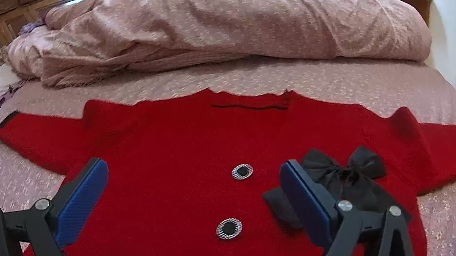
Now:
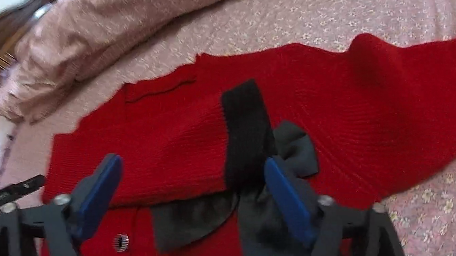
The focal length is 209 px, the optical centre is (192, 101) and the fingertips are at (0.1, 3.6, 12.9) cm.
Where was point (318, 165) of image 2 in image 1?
[385, 172]
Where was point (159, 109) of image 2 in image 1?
[252, 119]
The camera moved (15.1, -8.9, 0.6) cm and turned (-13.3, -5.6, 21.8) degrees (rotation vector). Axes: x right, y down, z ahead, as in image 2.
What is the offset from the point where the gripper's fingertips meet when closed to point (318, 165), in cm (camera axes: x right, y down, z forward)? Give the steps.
In image 1: (385, 172)
Lens distortion: too large to triangulate
Estimated depth ≈ 12.7 cm
Right of the camera ≈ 9.2 cm
Down from the camera ≈ 4.7 cm
From the fingertips = (right, down, depth) - fingertips = (9.2, 4.7, 12.7) - (0.1, 3.6, 12.9) = (9.1, 1.1, -0.2) cm
Between the fingers? no
